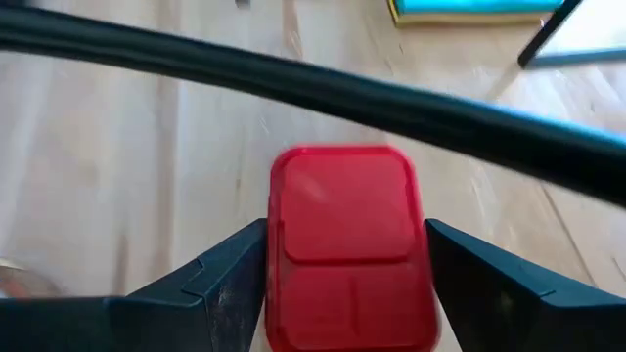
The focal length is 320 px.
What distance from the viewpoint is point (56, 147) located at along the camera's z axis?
191 mm

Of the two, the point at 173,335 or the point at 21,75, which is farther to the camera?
the point at 21,75

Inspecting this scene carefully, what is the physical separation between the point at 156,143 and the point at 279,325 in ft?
0.51

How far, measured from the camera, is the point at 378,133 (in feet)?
0.66

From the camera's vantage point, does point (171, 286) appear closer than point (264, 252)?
Yes

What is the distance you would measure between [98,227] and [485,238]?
215mm

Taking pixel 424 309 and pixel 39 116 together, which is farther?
pixel 39 116

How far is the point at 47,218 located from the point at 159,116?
8.3 cm

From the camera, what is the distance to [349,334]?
0.08m

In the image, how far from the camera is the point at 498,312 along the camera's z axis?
6.8 centimetres

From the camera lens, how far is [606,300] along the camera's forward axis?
55 millimetres

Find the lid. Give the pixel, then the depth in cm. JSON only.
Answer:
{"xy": [285, 245], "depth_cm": 9.1}

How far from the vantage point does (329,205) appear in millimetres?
96

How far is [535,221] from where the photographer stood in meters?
0.18

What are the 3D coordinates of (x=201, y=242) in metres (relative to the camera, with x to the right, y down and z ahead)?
(-0.062, 0.035, 0.170)

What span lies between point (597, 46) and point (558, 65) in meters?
0.04

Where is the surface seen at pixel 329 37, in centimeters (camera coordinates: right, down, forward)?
(0.9, -10.5, 23.6)

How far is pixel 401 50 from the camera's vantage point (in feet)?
0.77
